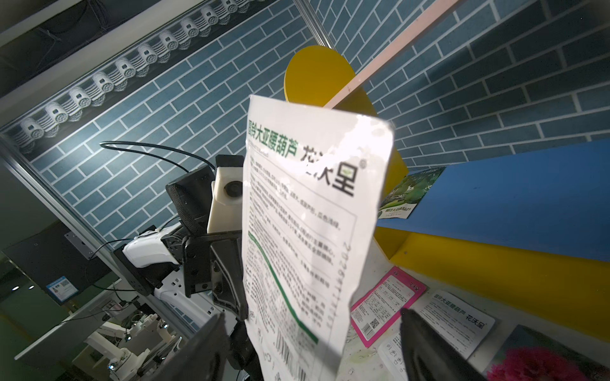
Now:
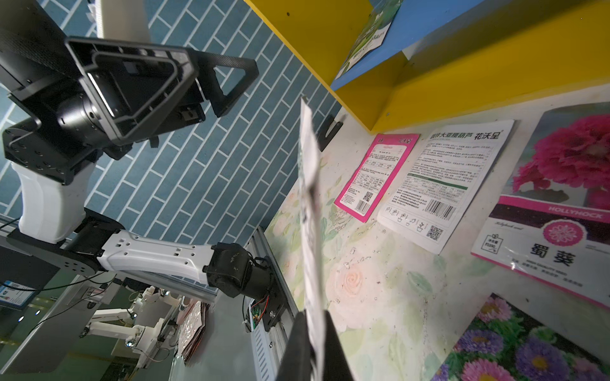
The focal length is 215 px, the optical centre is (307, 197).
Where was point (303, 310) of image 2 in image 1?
moved
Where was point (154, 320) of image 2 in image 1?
[141, 348]
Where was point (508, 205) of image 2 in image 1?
out of view
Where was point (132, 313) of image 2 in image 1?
[127, 335]
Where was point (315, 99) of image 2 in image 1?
hidden
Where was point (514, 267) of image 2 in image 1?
out of view
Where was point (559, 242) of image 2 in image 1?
out of view
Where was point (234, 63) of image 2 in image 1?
hidden
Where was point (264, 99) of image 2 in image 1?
hidden
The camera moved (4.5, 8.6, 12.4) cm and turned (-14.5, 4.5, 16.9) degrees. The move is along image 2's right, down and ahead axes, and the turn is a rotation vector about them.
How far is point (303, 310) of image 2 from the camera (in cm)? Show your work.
Same point in image 1: it moved, so can't triangulate
Estimated depth ~ 8.4 cm
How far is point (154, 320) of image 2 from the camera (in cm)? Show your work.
Same point in image 1: (141, 348)
Lens distortion: small, but non-square pixels can throw off triangulation
Estimated depth ~ 108.5 cm
